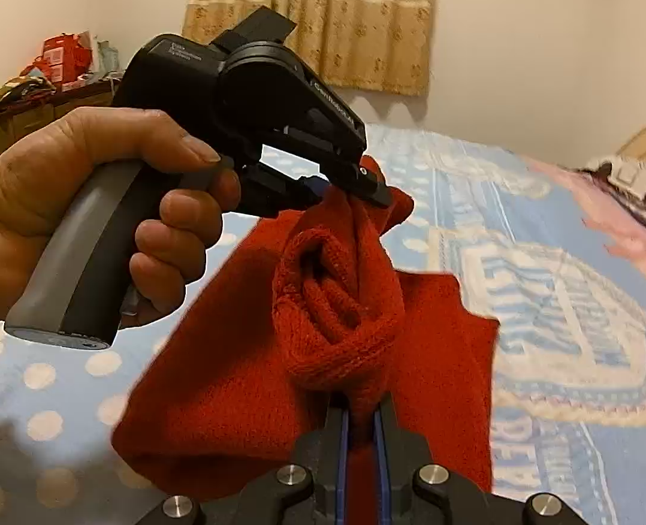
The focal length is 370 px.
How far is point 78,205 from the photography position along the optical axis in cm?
11.5

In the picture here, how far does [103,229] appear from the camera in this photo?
116 millimetres

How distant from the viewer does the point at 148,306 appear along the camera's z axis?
0.13 meters

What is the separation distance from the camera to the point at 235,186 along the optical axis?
157mm

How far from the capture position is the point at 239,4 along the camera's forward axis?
5.753 ft

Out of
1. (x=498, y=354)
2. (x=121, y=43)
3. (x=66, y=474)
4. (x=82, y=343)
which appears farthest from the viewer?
(x=121, y=43)

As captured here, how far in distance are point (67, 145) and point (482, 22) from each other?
7.192 feet

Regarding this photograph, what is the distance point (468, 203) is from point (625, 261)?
0.30 m

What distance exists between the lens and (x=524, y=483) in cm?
16.7

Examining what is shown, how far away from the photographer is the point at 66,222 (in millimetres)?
111

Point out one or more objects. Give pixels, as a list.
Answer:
- cluttered shelf (34,92)

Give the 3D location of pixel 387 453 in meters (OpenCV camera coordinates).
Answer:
(0.015, 0.045, 0.079)

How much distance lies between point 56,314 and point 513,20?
229.1cm

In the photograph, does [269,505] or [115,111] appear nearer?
[269,505]

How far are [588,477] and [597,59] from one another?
2.31 m

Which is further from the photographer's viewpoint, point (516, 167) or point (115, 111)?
point (516, 167)

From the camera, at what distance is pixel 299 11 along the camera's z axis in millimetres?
1726

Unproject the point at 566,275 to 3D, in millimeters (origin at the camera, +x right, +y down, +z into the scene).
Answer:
(312, 8, 402)
